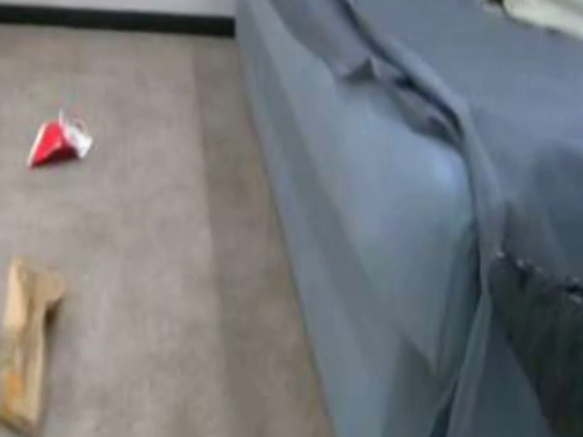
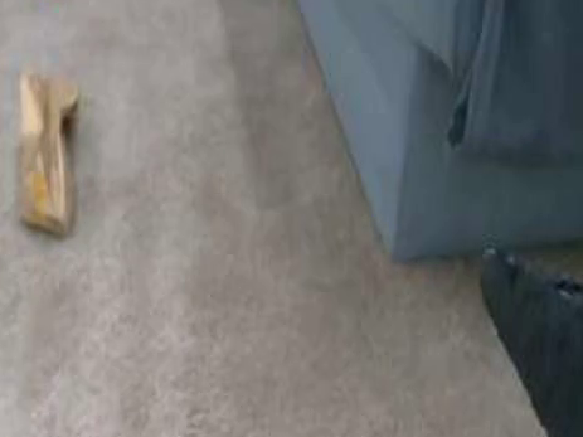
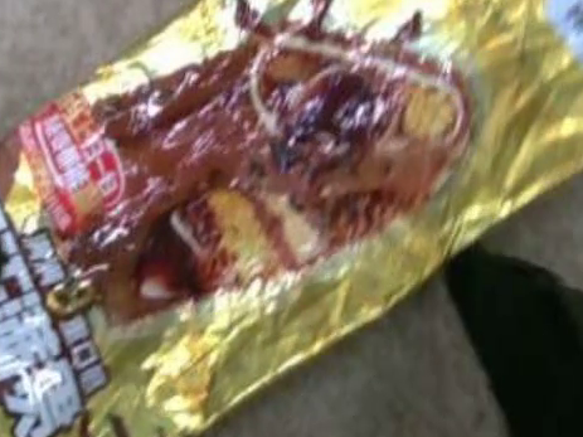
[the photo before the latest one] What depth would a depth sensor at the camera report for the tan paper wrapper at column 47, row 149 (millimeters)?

641

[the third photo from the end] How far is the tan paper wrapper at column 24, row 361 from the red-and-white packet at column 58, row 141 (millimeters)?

567

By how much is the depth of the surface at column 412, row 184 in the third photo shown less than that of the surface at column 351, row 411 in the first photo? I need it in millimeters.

488

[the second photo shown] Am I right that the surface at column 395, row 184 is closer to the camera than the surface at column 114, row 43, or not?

Yes.

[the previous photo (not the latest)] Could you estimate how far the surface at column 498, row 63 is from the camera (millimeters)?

437

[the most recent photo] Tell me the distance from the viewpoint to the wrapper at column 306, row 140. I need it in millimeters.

136

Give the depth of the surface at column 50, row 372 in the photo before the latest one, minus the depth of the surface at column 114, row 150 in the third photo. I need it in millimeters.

376

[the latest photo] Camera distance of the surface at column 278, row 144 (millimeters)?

137

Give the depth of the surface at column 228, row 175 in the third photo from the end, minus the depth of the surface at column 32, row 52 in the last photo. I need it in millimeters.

990

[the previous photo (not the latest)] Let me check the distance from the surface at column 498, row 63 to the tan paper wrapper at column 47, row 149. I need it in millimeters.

447

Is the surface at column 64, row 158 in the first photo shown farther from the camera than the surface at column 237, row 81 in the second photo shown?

Yes.

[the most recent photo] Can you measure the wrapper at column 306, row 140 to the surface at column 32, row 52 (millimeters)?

79

